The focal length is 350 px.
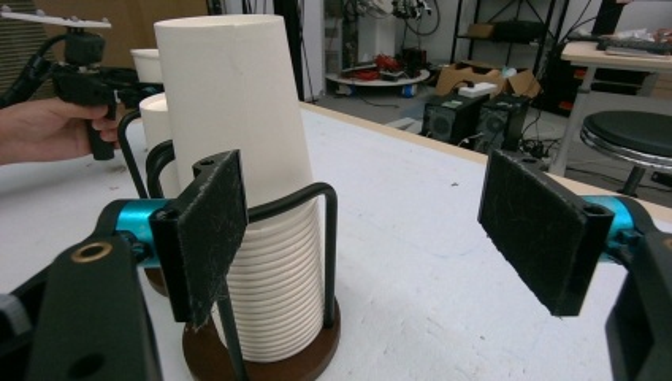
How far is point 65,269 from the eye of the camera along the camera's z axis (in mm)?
60

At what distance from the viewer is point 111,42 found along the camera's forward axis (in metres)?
1.666

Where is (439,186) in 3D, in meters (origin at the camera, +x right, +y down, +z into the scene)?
(0.124, -0.004, 0.413)

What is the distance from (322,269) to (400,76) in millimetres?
3122

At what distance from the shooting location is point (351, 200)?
39.1cm

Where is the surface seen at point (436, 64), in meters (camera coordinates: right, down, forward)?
(1.003, -1.251, 3.425)

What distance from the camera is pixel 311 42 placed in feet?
7.878

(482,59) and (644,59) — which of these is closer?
(644,59)

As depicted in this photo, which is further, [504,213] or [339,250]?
[339,250]

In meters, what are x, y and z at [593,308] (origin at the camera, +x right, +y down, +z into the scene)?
(0.194, 0.090, 0.258)

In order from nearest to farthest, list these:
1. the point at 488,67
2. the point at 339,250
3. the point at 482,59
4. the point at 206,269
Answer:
the point at 206,269, the point at 339,250, the point at 488,67, the point at 482,59

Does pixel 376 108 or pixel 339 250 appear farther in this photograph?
pixel 376 108

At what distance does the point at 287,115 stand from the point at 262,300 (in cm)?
10.0

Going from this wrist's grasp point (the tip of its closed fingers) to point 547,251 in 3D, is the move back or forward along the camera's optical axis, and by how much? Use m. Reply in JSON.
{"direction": "back", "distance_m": 0.031}

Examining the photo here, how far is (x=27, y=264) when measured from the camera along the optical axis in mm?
308

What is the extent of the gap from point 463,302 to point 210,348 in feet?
0.609

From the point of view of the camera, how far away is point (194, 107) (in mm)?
141

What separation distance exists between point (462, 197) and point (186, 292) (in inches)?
14.34

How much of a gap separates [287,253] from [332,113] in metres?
0.506

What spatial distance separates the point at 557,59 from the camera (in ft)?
7.948

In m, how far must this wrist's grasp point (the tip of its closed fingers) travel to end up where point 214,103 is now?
0.076

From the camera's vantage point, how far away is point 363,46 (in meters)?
3.298

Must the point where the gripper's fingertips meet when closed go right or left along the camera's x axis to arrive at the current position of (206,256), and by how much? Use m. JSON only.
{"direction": "left", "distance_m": 0.039}

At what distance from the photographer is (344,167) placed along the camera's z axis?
46.0 centimetres

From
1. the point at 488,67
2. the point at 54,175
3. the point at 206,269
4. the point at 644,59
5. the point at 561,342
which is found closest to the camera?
the point at 206,269

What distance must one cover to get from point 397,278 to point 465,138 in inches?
62.80

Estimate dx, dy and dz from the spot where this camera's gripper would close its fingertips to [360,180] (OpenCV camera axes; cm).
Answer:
(2.2, -1.9, 31.9)
